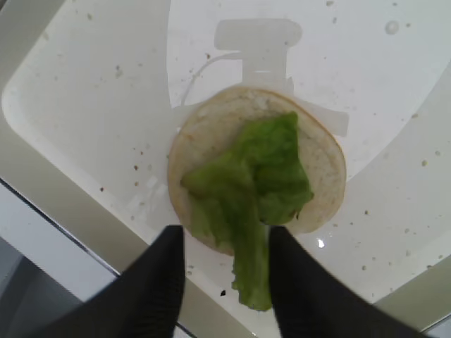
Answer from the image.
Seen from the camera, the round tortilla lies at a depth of 16.7 cm.
